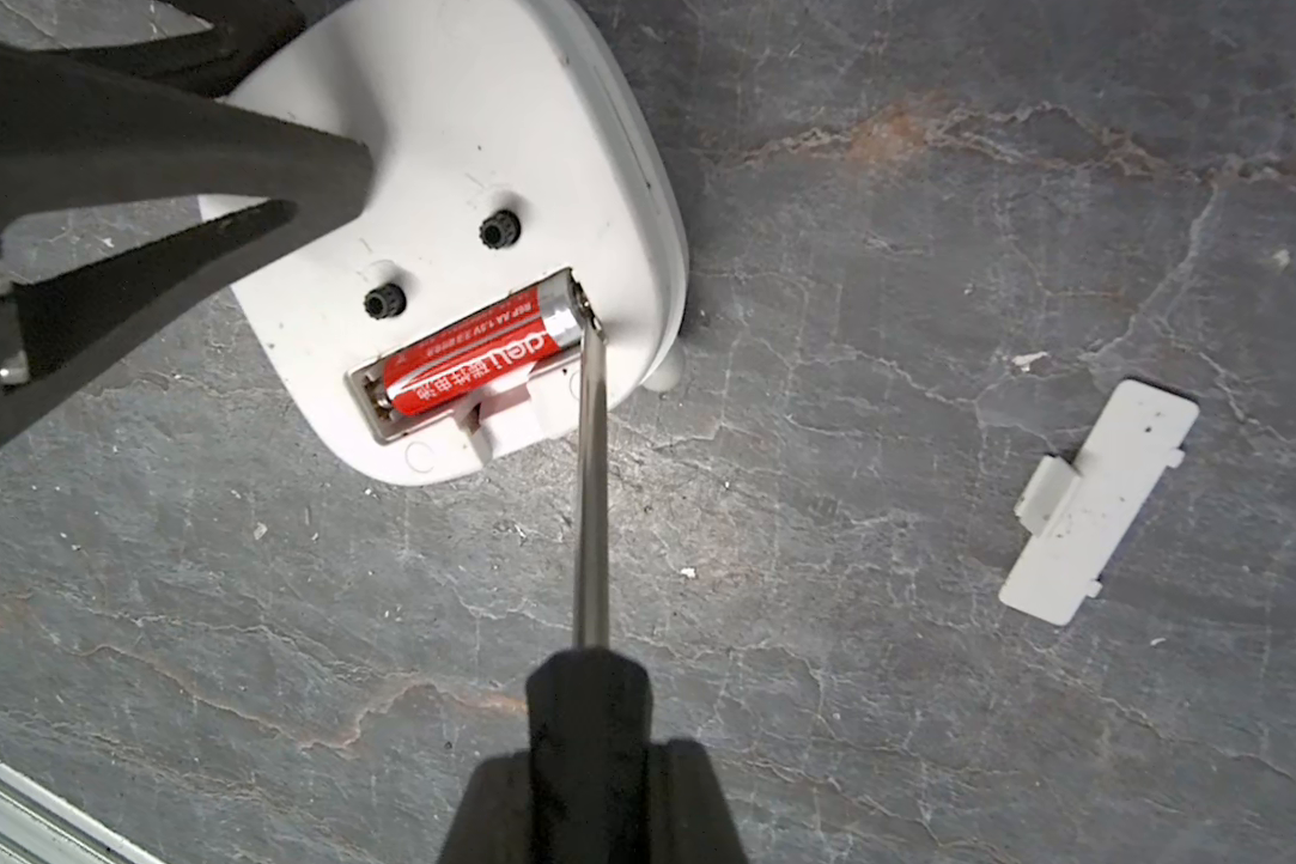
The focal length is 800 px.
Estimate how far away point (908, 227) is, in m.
0.174
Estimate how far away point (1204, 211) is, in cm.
16.0
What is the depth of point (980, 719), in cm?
20.6
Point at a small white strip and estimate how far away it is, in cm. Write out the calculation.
Location: (1084, 496)
Edges: (1018, 609), (1156, 388)
Span in pixels = √((1156 - 1018)² + (609 - 388)²) = 261 px
Actual span ≈ 5.7 cm
Depth = focal length · actual span / span in pixels = 800 · 5.7 / 261 = 17.5 cm
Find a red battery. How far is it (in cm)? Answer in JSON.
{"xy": [510, 336], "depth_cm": 16.9}
